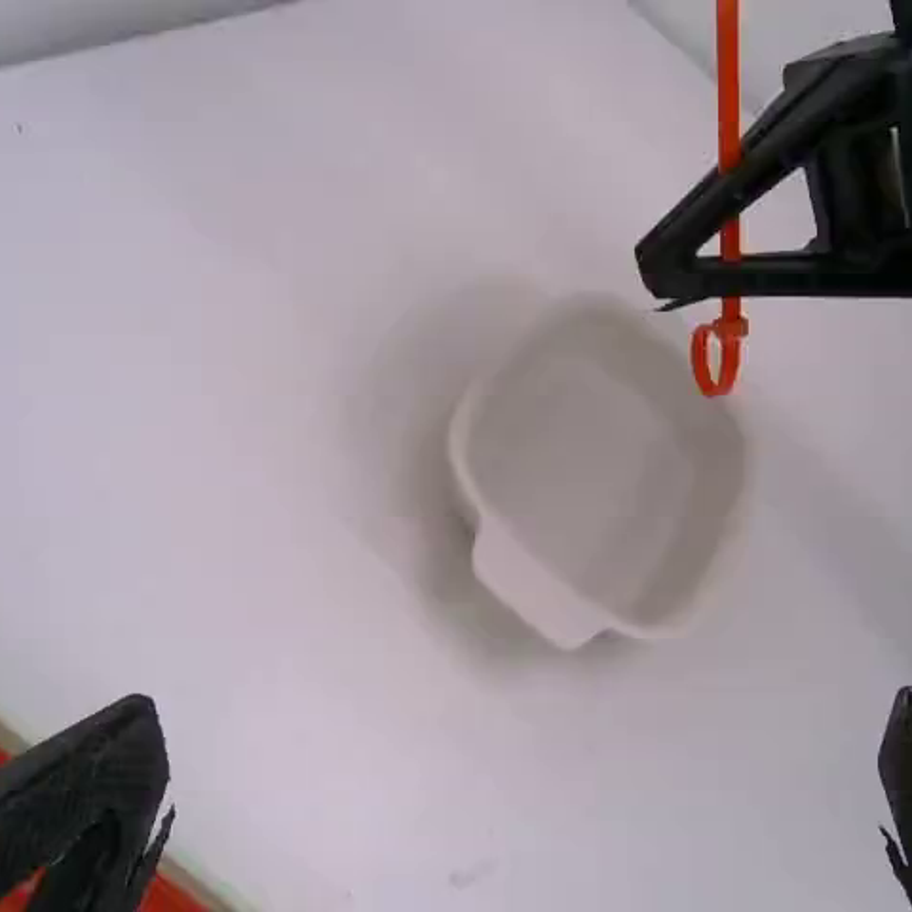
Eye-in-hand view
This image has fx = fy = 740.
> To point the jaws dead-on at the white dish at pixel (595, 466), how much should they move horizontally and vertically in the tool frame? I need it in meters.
right by 0.039 metres, then down by 0.105 metres
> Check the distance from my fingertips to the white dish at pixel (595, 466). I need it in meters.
around 0.309 metres
